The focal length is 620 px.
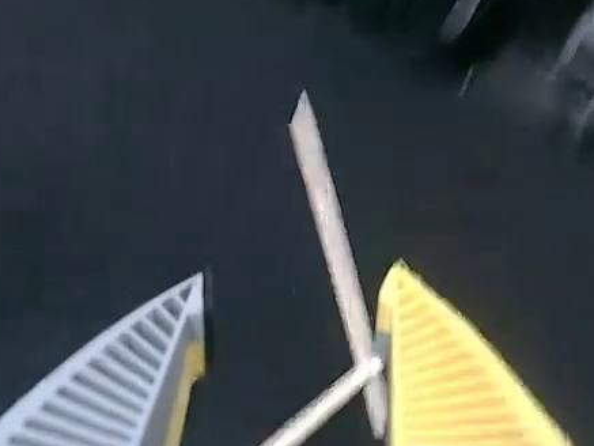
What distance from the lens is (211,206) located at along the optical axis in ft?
1.07

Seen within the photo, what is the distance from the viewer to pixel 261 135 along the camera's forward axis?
13.94 inches

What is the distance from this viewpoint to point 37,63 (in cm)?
33.0

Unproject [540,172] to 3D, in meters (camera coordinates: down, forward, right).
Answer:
(-0.033, 0.411, 0.155)

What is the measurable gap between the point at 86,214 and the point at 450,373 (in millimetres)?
241

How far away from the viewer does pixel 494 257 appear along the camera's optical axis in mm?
374

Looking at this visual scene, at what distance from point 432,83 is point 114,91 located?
20.8 centimetres

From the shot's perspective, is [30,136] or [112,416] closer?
[112,416]

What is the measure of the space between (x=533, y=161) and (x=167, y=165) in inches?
9.37

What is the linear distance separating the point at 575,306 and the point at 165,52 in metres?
0.28

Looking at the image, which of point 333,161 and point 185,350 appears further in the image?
point 333,161

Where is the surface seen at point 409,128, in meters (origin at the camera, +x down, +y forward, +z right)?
(-0.059, 0.388, 0.070)

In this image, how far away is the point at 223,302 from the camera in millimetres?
307

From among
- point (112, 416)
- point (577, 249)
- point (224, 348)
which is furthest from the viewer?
point (577, 249)

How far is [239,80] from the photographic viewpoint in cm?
36.4

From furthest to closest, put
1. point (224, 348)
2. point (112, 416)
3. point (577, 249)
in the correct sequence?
point (577, 249)
point (224, 348)
point (112, 416)

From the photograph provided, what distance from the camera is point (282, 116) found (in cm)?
36.4

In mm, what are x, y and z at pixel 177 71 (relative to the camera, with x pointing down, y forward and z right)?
(-89, 355, -70)

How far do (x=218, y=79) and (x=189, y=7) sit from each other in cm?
5.7

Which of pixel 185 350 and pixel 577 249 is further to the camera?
pixel 577 249

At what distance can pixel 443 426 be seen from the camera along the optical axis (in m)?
0.09

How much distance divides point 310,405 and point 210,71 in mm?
195

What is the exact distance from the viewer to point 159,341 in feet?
0.34
